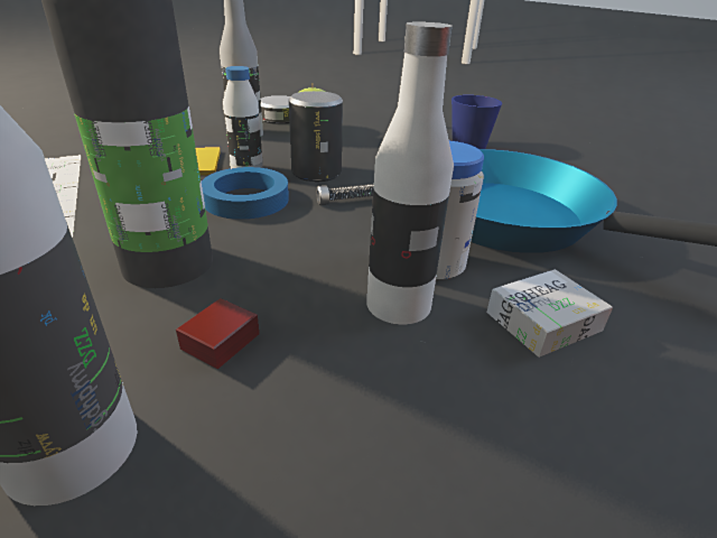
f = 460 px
> Who's farther from the camera here, the cup at 474,119 or the can at 316,135?
cup
> I'd like to know how much farther the bottle at 242,120 is than point 438,219 from where the camera is. [cm] Leave out the unit.
26.9
> Estimate how far the can at 316,135 lies from the bottle at 242,120 in the physical scene. [cm] Leave out the unit.
10.3
> Depth of point 279,513 from the viewer? [cm] Leave out the unit.
26.2
> Give the depth of point 148,478 relative to the camera. [cm] Leave out the unit.
27.7
> How much is the distance from point 279,513 to the cup at 474,119? [cm] Leave out the unit.
67.2
